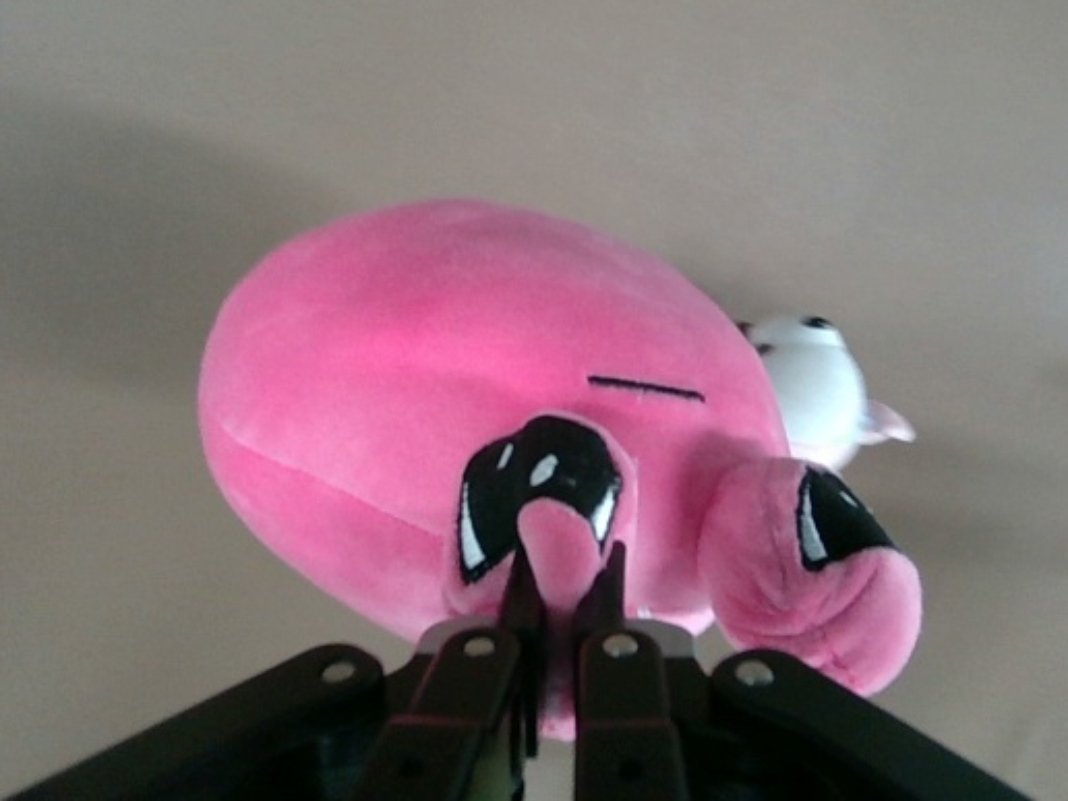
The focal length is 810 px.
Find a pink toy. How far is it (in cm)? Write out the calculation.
Pixel: (450, 381)
Opposite edges: (202, 392), (802, 463)
Apparent span = sqrt((802 - 202)^2 + (463 - 392)^2) = 604 px
True span: about 14.4 cm
Distance from the camera = focal length * true span / apparent span = 810 * 14.4 / 604 = 19.3 cm
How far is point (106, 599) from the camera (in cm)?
54.7
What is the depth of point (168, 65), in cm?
47.6
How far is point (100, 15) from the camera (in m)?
0.458
